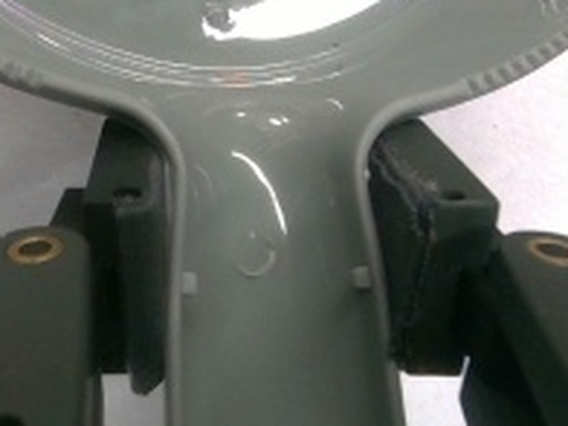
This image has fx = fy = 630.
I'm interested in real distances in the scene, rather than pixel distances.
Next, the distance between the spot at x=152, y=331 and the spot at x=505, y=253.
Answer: roughly 0.047m
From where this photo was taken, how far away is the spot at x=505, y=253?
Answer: roughly 0.082m
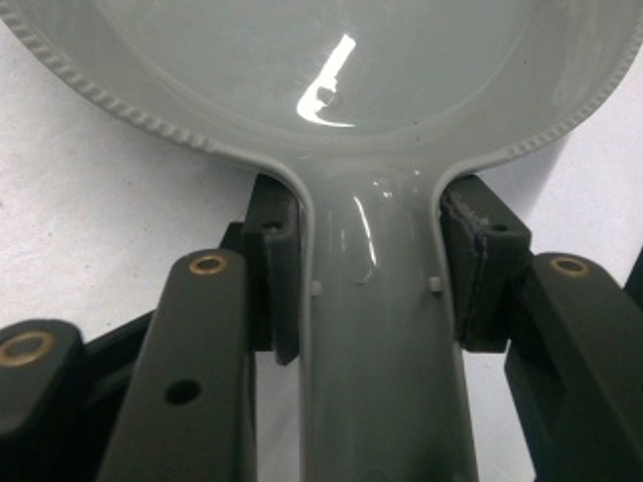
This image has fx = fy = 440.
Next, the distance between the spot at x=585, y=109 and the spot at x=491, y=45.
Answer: roughly 0.040m
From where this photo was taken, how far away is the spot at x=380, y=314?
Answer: roughly 0.085m
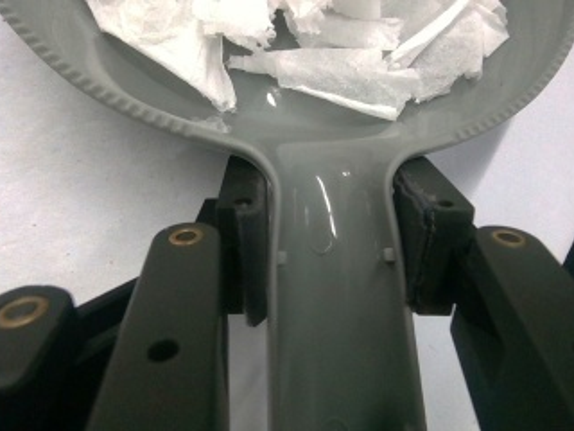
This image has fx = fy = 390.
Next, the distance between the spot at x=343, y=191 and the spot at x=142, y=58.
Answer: roughly 0.064m
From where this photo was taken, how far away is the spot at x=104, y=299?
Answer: roughly 0.073m
